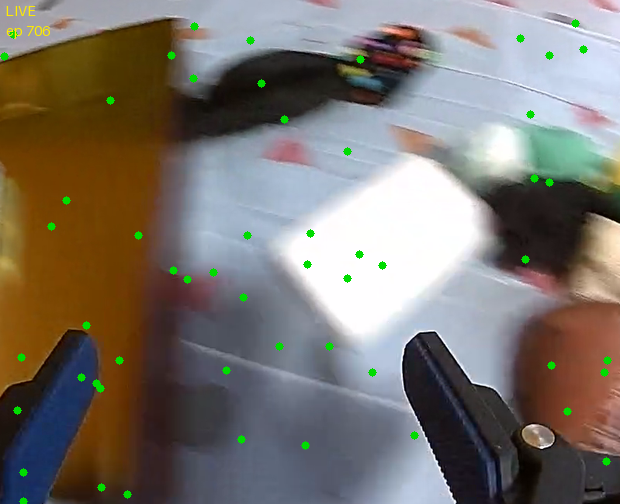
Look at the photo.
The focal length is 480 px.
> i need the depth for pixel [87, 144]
0.283 m
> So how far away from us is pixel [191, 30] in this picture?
0.344 m
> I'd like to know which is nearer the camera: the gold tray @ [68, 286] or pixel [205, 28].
the gold tray @ [68, 286]
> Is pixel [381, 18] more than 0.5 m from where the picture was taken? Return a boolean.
false
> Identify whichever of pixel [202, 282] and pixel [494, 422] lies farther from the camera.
pixel [202, 282]
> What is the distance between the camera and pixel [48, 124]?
0.298 m
